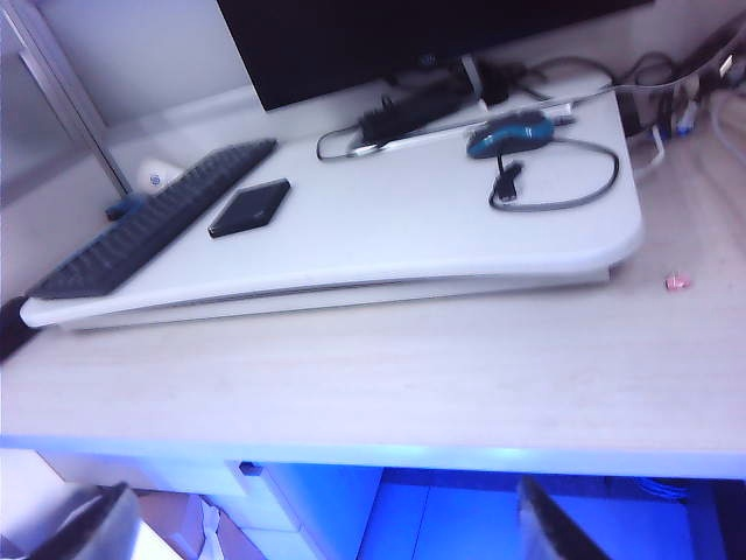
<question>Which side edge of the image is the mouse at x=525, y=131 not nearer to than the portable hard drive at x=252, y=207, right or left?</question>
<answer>left</answer>
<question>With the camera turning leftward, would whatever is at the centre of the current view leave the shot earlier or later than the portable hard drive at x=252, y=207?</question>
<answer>earlier</answer>
